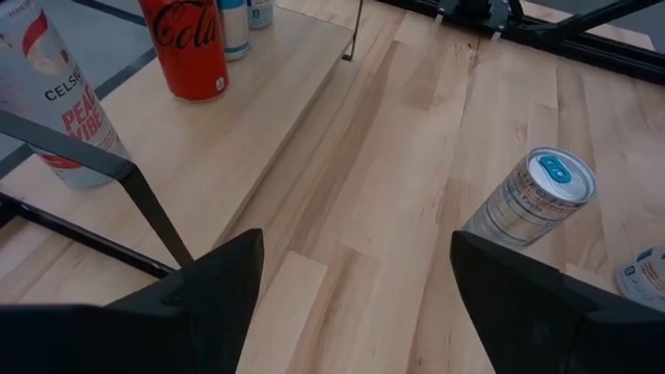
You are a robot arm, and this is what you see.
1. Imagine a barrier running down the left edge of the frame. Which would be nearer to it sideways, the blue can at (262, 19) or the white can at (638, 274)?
The blue can.
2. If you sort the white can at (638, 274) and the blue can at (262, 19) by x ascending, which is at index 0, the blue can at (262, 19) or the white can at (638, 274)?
The blue can.
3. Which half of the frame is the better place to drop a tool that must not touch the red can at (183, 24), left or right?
Right.
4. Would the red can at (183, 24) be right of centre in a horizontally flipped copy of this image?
Yes.
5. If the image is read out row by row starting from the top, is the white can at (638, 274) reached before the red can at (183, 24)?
No.
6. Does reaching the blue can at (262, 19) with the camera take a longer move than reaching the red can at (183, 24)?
Yes.
